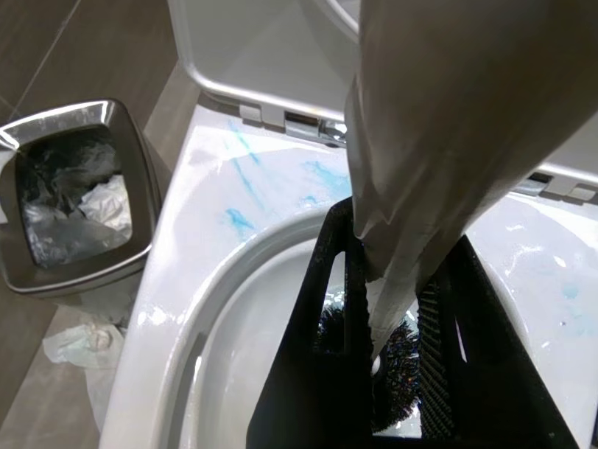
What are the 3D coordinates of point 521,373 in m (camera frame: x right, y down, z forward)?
(0.037, 0.025, 0.074)

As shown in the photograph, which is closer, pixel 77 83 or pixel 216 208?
pixel 216 208

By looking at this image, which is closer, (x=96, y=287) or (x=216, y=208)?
(x=216, y=208)

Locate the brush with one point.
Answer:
(395, 374)

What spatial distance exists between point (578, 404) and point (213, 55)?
398mm

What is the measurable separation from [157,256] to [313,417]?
1.158 ft

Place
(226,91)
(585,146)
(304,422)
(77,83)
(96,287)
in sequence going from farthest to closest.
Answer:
(77,83) → (96,287) → (226,91) → (585,146) → (304,422)

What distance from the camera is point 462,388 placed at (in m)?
0.075

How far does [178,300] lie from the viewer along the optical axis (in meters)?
0.393

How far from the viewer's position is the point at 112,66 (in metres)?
0.786

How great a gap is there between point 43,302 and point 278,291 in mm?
477

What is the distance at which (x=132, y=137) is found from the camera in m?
0.587

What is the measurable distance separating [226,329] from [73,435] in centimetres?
45.6

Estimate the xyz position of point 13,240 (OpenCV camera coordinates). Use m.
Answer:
(-0.313, 0.018, 0.549)

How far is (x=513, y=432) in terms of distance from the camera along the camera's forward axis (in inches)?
2.63

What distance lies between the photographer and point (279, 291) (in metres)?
0.482

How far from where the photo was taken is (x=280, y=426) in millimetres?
72

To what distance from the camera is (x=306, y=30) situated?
1.062 ft
